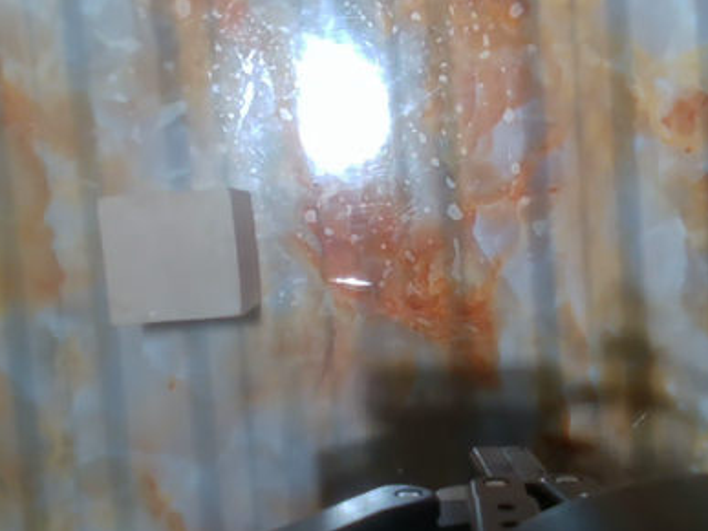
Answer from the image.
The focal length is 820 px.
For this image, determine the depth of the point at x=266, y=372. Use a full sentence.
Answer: The point at x=266, y=372 has a depth from the camera of 16.9 inches.
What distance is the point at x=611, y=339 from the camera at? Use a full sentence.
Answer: The image puts the point at x=611, y=339 at a depth of 16.9 inches.
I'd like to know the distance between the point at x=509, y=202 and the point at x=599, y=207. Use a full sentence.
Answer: The direct distance between the point at x=509, y=202 and the point at x=599, y=207 works out to 1.8 inches.
